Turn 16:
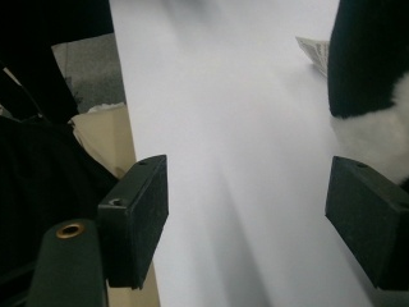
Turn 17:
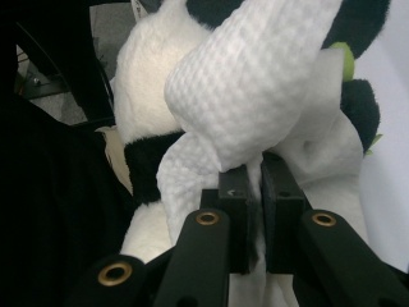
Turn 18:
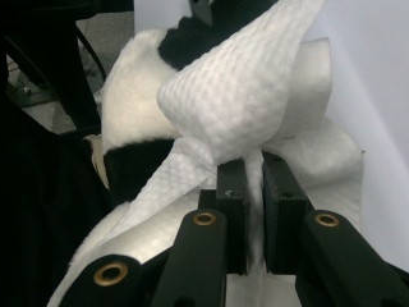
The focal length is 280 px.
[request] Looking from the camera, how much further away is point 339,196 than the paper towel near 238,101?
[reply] 1.2 inches.
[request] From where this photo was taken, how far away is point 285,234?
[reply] 2.9 inches.
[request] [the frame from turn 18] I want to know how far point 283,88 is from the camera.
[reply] 3.2 inches.
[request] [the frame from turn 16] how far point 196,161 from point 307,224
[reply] 3.1 inches.
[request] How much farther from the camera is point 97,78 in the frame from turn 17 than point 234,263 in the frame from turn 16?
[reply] 14.5 inches.
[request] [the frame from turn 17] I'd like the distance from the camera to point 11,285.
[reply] 10.5 inches.
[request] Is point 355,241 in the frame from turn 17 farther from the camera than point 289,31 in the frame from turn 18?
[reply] Nope.
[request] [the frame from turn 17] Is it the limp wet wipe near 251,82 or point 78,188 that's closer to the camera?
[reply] The limp wet wipe near 251,82.
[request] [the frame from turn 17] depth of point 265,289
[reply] 3.4 inches.
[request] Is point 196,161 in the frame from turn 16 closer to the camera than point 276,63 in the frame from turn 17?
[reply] Nope.
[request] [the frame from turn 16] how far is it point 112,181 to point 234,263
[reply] 8.8 inches.
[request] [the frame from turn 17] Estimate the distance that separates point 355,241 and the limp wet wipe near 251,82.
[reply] 1.9 inches.
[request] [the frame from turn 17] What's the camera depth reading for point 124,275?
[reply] 2.2 inches.
